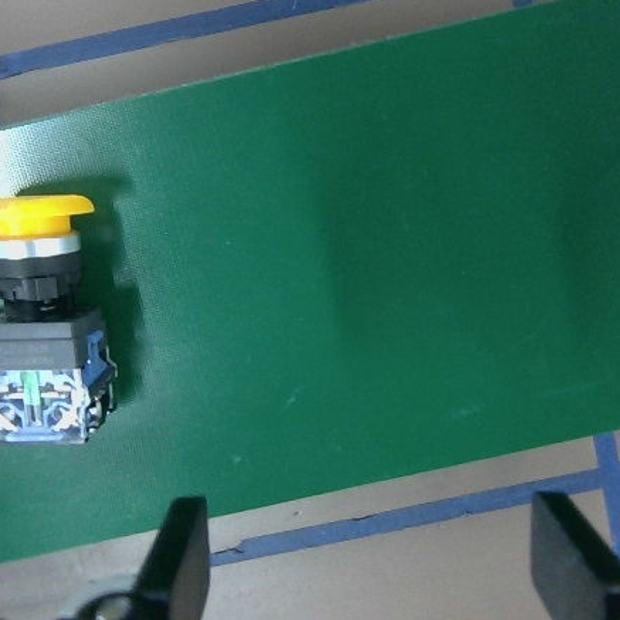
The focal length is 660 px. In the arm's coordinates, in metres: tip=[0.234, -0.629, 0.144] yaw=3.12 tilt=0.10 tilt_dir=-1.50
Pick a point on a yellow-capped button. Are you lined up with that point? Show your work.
Yellow-capped button: pixel (23, 216)
Where the gripper would land: (354, 441)
Offset right in the picture ≈ -0.104 m
Offset up in the picture ≈ 0.081 m
Picture right, in the arm's axes = (cos(yaw), sin(yaw)) = (cos(3.12), sin(3.12)) = (-1.000, 0.022)
Picture up, in the arm's axes = (-sin(yaw), cos(yaw)) = (-0.022, -1.000)
Move = offset right × picture right + offset up × picture up = -0.104 × (-1.000, 0.022) + 0.081 × (-0.022, -1.000) = (0.102, -0.083) m
Goal = tip + move = (0.234, -0.629) + (0.102, -0.083) = (0.336, -0.712) m
Length of the move = √(0.102² + (-0.083)²) = 0.132 m
Lined up (within 0.02 m)? 0.132 ≥ 0.02, so no
